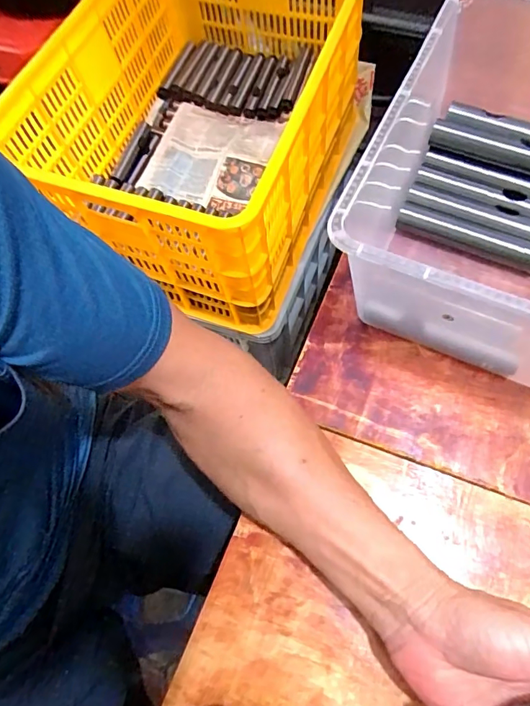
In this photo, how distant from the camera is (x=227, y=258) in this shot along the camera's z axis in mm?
643

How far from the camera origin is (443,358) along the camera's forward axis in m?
0.41

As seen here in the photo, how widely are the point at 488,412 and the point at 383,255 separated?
0.19 meters

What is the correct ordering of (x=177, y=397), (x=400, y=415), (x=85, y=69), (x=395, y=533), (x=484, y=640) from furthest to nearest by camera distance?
1. (x=85, y=69)
2. (x=400, y=415)
3. (x=177, y=397)
4. (x=395, y=533)
5. (x=484, y=640)

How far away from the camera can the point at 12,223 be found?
24.8 cm

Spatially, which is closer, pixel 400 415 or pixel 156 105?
pixel 400 415

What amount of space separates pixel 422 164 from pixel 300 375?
25.9cm

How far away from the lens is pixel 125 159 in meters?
0.90

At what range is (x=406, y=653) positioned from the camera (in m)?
0.28

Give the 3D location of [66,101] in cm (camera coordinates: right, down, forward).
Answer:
(-32.0, -41.0, 77.4)

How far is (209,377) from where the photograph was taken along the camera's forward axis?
35.5 centimetres

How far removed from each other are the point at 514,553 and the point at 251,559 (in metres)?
0.20

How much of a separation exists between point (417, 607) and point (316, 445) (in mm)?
122

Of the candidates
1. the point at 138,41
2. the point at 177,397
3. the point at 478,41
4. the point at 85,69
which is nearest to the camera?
the point at 177,397

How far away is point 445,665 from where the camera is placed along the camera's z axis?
10.72 inches

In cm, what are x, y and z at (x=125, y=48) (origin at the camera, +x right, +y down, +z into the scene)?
(-25.3, -55.7, 86.0)

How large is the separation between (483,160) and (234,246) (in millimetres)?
308

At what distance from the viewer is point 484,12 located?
388 millimetres

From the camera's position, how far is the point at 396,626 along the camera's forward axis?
0.29 metres

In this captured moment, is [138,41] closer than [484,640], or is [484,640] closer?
[484,640]

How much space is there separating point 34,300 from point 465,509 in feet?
1.12

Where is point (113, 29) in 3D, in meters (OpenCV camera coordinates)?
(-0.260, -0.563, 0.819)

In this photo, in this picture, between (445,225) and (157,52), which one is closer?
(445,225)
